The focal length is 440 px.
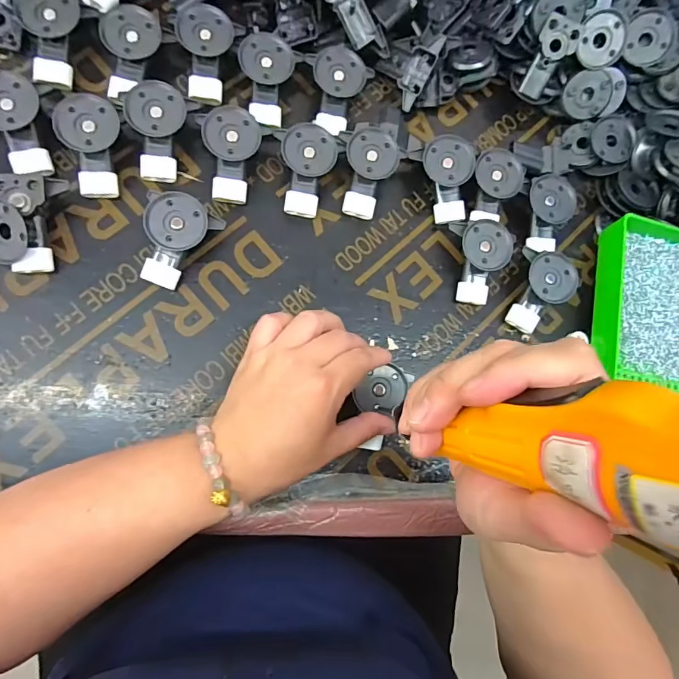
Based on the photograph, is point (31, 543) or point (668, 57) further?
point (668, 57)

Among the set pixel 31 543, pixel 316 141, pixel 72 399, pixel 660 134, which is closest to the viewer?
pixel 31 543

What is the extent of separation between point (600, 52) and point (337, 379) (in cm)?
37.8

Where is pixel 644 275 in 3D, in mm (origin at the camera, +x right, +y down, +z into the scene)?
(274, -57, 395)

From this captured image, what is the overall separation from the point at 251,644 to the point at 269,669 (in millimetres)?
58

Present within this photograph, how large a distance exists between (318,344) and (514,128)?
11.78 inches

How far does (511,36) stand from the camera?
38.7cm

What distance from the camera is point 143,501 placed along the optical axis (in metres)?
0.248

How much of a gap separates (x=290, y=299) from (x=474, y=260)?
0.507 feet

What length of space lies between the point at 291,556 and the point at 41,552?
19.4cm

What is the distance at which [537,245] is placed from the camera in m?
0.388

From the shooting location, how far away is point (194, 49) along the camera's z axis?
1.143 ft

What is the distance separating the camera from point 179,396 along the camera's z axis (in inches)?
12.83

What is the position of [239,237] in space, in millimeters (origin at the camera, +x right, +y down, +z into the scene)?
(-81, -82, 355)

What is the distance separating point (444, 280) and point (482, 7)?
0.791ft

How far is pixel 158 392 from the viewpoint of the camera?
32.4cm

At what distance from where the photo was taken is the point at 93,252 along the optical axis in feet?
1.097

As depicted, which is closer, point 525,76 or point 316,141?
point 316,141

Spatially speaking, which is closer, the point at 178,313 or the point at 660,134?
the point at 178,313

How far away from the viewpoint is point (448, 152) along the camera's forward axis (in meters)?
0.371

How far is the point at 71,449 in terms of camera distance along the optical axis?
1.004ft

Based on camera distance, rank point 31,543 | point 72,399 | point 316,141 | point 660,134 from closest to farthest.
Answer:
point 31,543, point 72,399, point 316,141, point 660,134

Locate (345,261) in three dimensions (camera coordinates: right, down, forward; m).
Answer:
(0.005, -0.065, 0.368)
